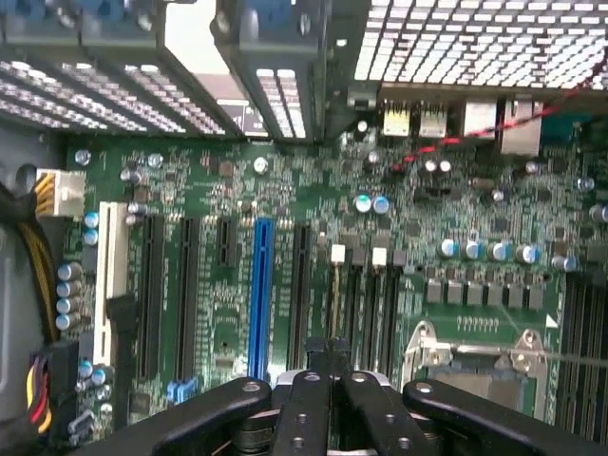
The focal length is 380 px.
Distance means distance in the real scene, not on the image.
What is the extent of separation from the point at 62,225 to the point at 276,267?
0.401ft

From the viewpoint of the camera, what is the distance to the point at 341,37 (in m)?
0.124

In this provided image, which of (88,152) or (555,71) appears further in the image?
(88,152)

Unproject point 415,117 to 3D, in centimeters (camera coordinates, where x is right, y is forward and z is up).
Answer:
(5.6, 18.6, 5.8)

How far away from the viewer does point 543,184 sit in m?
0.195

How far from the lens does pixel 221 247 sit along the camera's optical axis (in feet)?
0.642

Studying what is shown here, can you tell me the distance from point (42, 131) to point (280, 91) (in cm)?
15.1

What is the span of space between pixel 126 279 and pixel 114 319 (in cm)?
2.7

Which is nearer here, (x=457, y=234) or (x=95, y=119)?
(x=95, y=119)

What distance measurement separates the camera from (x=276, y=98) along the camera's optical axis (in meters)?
0.130

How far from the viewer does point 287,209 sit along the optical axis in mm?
202

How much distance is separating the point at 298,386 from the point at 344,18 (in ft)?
0.354

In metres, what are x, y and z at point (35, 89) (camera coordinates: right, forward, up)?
(-0.097, 0.135, 0.052)

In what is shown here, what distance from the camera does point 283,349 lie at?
20.4 centimetres

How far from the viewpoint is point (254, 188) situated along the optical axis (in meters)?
0.203

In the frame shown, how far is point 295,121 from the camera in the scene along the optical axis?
0.520ft

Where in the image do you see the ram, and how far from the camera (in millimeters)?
(334,295), 197 millimeters

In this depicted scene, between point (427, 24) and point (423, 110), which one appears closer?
point (427, 24)
